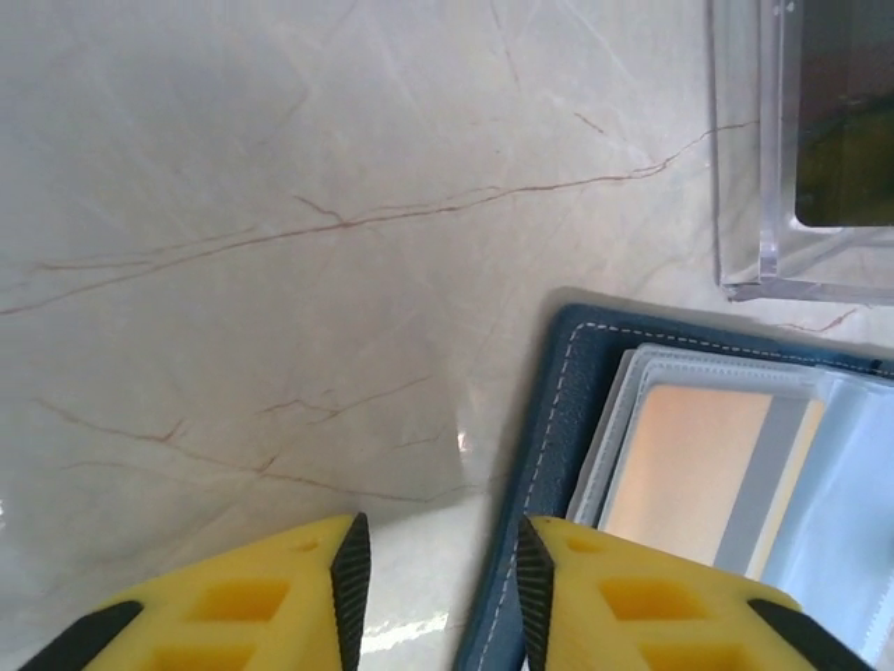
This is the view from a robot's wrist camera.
The gap from the gripper tips to the blue card holder located at <588, 341> is around 44 millimeters.
